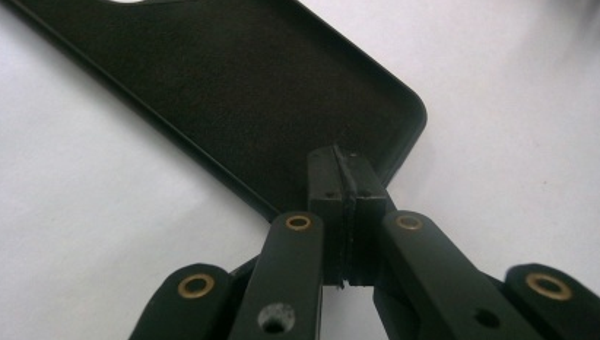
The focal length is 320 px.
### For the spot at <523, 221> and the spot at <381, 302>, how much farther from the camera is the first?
Seen from the camera, the spot at <523, 221> lies further off than the spot at <381, 302> by about 0.058 m.

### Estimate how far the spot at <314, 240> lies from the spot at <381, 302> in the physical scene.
The estimated distance from the spot at <314, 240> to the spot at <381, 302> is 0.025 m.

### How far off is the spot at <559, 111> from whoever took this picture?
In this image, the depth of the spot at <559, 111> is roughly 0.163 m.

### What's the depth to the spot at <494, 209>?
The depth at the spot at <494, 209> is 0.131 m.

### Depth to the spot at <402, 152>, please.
From the viewpoint of this photo, the spot at <402, 152> is 0.125 m away.

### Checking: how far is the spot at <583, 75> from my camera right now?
Looking through the camera, the spot at <583, 75> is about 0.178 m away.

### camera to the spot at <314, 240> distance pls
Judging by eye, the spot at <314, 240> is 0.065 m from the camera.

